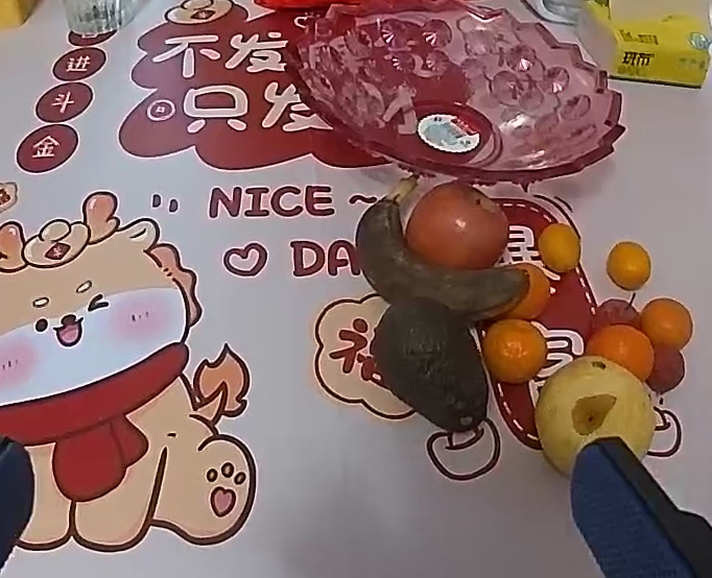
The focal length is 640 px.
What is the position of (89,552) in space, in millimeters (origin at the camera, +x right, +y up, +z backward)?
(-140, -144, -303)

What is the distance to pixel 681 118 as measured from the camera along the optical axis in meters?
0.610

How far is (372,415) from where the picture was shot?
0.375 metres

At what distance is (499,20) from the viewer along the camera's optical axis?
573 mm

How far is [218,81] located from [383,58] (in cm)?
15.7

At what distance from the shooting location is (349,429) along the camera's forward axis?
14.51 inches

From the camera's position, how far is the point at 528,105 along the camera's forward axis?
55.2 cm

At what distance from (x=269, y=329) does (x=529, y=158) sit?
261 mm

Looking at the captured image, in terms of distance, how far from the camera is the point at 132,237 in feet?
1.454

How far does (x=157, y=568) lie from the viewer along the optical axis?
0.304 m

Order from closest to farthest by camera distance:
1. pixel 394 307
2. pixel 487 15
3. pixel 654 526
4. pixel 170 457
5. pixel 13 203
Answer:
pixel 654 526 < pixel 170 457 < pixel 394 307 < pixel 13 203 < pixel 487 15

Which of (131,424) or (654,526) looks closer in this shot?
(654,526)

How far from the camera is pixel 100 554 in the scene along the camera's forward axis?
0.998ft

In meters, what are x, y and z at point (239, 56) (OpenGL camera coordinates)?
(-0.113, 0.230, -0.599)

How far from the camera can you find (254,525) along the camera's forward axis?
32.6cm

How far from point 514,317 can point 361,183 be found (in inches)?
6.72

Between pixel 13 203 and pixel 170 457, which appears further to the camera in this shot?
pixel 13 203

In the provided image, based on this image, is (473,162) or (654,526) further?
(473,162)

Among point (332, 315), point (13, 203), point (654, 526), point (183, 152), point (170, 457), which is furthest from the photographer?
point (183, 152)

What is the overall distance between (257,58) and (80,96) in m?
0.176

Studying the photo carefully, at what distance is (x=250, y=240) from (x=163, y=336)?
9.8 centimetres

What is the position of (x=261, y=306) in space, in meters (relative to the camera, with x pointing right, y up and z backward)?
(-0.061, -0.011, -0.416)

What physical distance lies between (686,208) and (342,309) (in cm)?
33.2
